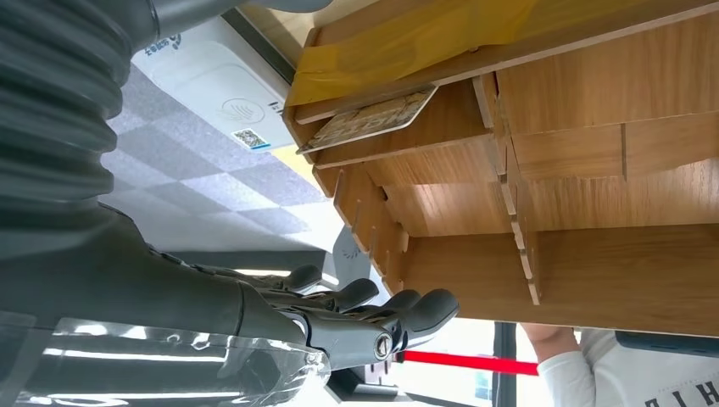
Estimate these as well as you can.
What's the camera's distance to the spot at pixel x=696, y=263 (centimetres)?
18.7 cm.
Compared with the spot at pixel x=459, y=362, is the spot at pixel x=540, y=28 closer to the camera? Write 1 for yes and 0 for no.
1
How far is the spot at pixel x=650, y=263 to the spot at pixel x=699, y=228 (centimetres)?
3.0 cm.
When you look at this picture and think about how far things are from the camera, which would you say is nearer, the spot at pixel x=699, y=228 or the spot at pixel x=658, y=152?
The spot at pixel x=658, y=152.
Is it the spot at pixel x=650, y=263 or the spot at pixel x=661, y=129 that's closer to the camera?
The spot at pixel x=661, y=129.
